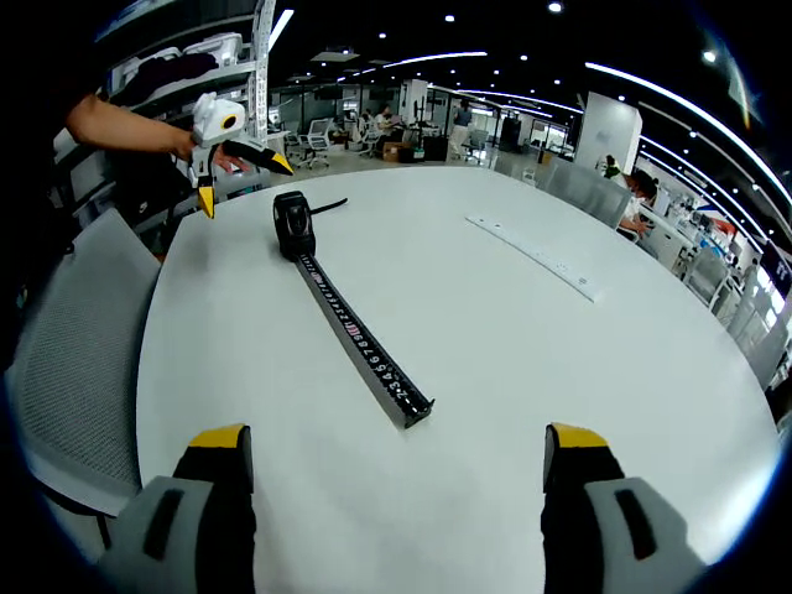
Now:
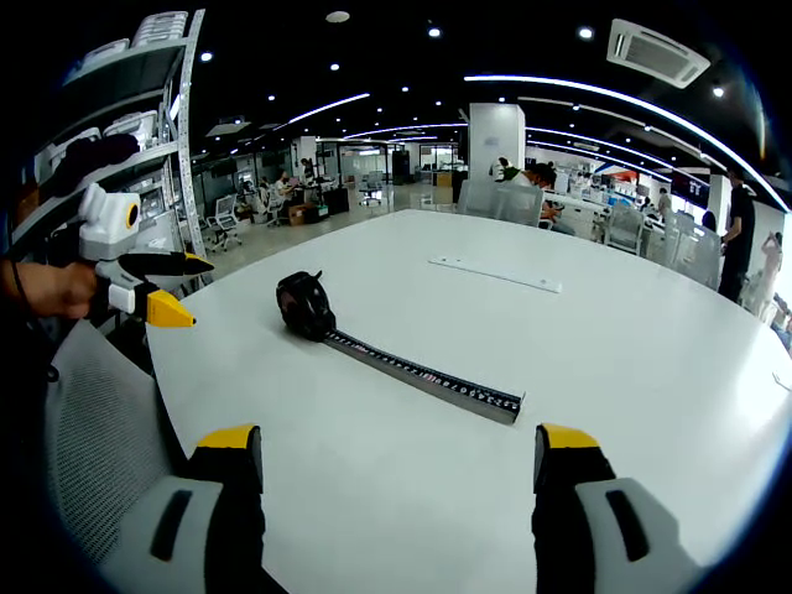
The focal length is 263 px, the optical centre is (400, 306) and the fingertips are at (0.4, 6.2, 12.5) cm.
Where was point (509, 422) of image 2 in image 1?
[400, 425]
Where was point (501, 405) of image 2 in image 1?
[402, 399]
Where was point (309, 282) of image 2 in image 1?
[294, 201]
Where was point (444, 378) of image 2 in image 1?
[367, 337]
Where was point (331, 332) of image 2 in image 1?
[305, 255]
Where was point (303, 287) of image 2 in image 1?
[286, 205]
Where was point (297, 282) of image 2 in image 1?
[284, 199]
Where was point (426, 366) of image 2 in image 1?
[359, 317]
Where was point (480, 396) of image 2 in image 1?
[387, 376]
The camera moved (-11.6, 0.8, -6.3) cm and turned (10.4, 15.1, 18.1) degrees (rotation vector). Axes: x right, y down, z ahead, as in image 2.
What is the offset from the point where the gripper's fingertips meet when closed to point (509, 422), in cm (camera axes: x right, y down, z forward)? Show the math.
Same point in image 1: (400, 425)
Lens distortion: too large to triangulate
Depth by eye ≈ 22.5 cm
Right of the camera ≈ 10.7 cm
Down from the camera ≈ 11.5 cm
From the fingertips = (right, down, depth) - fingertips = (10.7, 11.5, 22.5) - (0.4, 6.2, 12.5) = (10.3, 5.3, 10.0) cm
Is that point where the fingertips would close? no
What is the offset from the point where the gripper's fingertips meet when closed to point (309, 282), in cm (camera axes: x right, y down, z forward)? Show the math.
Same point in image 1: (294, 201)
Lens distortion: too large to triangulate
Depth by eye ≈ 33.5 cm
Right of the camera ≈ -12.1 cm
Down from the camera ≈ -3.1 cm
From the fingertips = (right, down, depth) - fingertips = (-12.1, -3.1, 33.5) - (0.4, 6.2, 12.5) = (-12.5, -9.3, 21.0) cm
Is that point where the fingertips would close? no
